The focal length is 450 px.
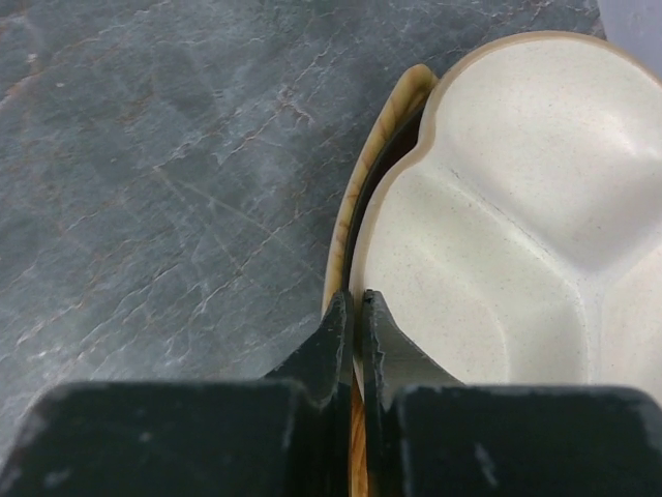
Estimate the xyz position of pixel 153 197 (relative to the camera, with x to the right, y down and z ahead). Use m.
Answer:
(-0.081, -0.023, 0.211)

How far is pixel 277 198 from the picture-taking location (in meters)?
0.223

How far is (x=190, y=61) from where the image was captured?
0.699 ft

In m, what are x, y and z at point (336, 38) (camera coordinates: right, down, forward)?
(0.003, -0.107, 0.228)

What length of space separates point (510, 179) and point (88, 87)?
0.190 m

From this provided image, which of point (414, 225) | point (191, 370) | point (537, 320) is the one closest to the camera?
point (414, 225)

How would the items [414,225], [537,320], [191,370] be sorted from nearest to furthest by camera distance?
1. [414,225]
2. [537,320]
3. [191,370]

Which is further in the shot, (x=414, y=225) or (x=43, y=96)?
(x=43, y=96)

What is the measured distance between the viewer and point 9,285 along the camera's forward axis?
20.0cm

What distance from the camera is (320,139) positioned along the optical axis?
227 millimetres

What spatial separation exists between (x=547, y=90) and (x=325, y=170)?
108 mm

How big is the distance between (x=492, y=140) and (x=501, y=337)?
0.086m

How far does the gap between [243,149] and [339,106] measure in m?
0.054

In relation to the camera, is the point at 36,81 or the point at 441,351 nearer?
the point at 441,351

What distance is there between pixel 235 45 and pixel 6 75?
96 mm

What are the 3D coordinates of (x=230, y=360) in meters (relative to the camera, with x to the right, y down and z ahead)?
(-0.048, 0.054, 0.221)

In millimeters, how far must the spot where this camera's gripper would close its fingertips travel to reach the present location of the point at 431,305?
42

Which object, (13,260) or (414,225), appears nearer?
(414,225)

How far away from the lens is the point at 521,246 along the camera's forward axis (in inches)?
7.68

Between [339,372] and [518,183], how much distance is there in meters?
0.146

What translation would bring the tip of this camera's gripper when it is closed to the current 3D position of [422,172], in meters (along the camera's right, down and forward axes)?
(0.026, -0.047, 0.023)

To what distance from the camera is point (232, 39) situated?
217 millimetres

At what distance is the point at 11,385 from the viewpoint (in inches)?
7.93

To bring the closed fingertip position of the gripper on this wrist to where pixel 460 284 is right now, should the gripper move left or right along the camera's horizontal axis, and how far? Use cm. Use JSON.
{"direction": "right", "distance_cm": 4.5}

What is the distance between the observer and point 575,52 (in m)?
0.176

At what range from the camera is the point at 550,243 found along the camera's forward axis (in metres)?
0.199

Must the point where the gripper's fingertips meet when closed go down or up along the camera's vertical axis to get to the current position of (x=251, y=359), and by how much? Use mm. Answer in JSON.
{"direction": "down", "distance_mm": 37}
